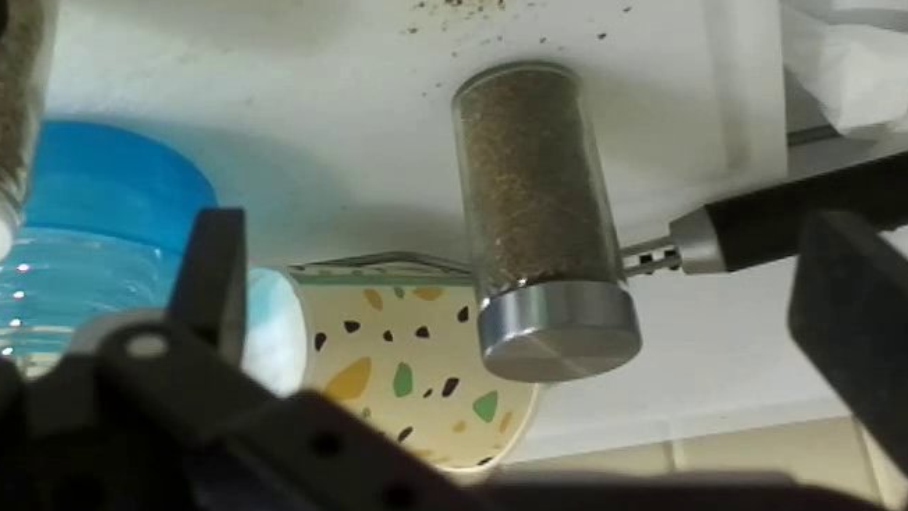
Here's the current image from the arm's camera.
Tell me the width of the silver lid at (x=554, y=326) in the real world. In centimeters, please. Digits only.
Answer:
4.2
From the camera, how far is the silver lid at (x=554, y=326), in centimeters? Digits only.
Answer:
27.4
